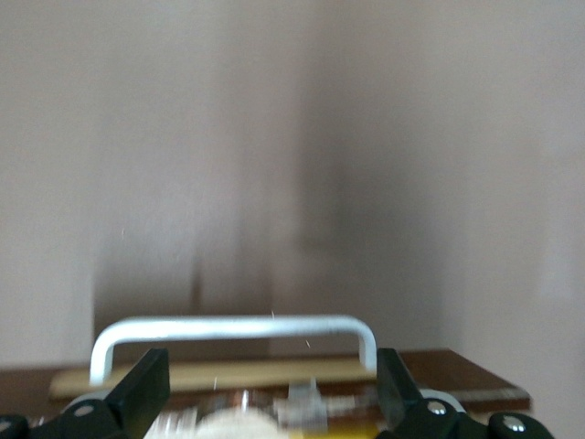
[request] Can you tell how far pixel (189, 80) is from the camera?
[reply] Around 34.6 centimeters
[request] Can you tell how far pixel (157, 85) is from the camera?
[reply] Around 34.1 centimeters
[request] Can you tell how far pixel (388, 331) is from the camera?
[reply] Around 38.2 centimeters
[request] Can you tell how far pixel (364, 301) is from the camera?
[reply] Around 37.7 centimeters
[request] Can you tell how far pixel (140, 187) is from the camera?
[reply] Around 34.0 centimeters
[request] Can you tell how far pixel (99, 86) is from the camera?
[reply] Around 33.3 centimeters
